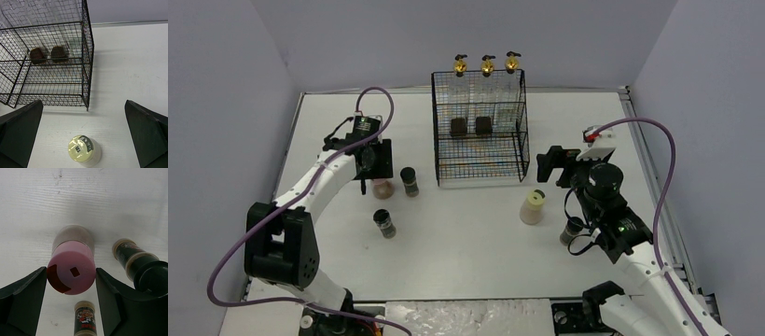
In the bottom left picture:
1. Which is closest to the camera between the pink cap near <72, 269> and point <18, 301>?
point <18, 301>
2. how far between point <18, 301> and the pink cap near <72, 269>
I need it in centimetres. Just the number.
5.7
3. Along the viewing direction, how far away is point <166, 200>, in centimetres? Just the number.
21.1
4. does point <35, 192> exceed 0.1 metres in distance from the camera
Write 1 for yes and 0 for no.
1
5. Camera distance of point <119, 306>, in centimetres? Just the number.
7.2
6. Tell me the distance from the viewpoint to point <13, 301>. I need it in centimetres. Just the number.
6.8
